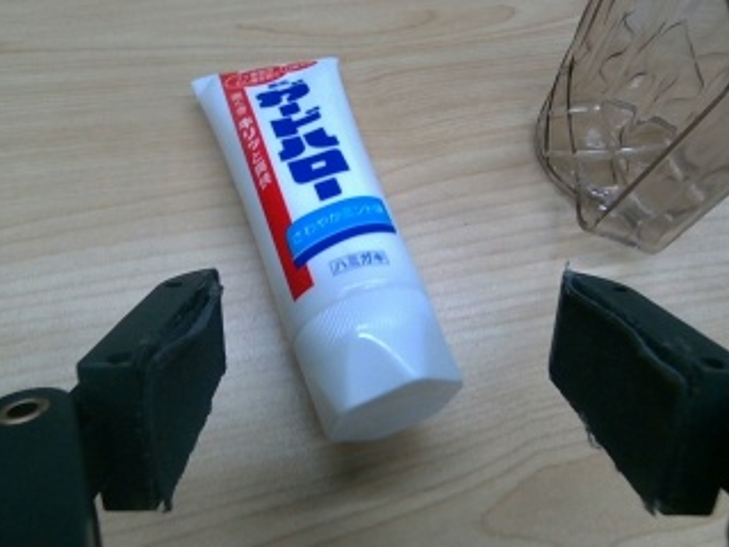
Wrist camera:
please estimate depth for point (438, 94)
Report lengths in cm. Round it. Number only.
22
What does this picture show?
A white, red and blue tube with Japanese writing lies on a light wooden surface between two black gripper fingers, with a clear brownish tumbler at the upper right.
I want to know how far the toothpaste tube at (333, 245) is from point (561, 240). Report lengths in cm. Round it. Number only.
10
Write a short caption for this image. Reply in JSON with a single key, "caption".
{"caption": "Toothpaste tube on a wooden table between robot gripper fingers"}
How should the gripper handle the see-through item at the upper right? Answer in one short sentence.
Hold it gently and steadily, since it may be breakable.
